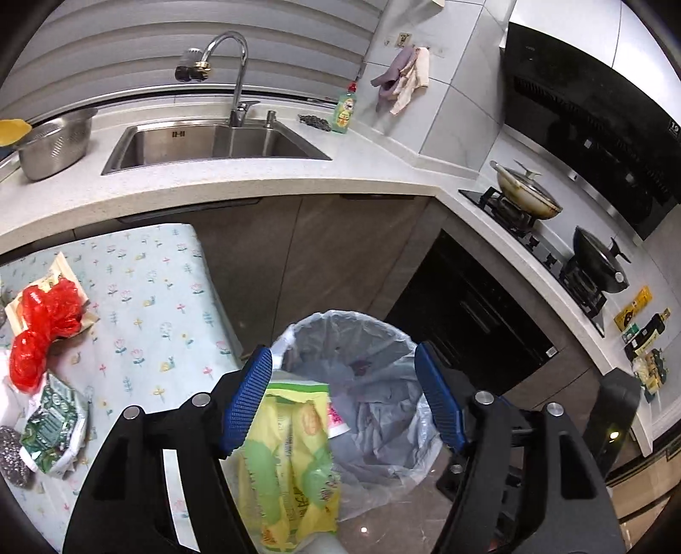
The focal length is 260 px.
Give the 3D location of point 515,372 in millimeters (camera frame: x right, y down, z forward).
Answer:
(604, 335, 721)

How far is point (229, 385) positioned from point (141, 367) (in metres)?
0.23

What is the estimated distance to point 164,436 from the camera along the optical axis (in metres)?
0.06

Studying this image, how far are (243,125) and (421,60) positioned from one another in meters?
0.69

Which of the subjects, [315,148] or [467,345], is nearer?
[315,148]

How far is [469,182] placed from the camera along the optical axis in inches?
43.49

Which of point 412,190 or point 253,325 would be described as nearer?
point 412,190

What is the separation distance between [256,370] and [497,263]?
818 mm

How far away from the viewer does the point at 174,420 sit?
2.46 inches

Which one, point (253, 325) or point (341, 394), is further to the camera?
point (253, 325)

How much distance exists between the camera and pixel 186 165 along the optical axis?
42.7cm

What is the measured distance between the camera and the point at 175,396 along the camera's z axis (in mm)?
212

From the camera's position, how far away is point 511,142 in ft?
3.28

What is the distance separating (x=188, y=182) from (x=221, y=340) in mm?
291

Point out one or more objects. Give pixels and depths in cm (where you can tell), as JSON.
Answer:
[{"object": "pink-and-white paper cup", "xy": [336, 420], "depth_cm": 45.5}, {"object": "steel scourer", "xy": [13, 456]}, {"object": "flowered cloth", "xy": [149, 298], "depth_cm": 28.0}, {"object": "bin", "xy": [298, 333]}, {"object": "soap bottle", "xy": [346, 109], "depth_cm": 88.4}, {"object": "colander", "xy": [55, 145]}]

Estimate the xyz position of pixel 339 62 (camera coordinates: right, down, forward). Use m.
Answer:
(-0.008, -0.937, 0.871)

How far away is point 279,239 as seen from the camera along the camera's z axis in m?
0.63

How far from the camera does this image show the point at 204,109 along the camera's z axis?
705mm
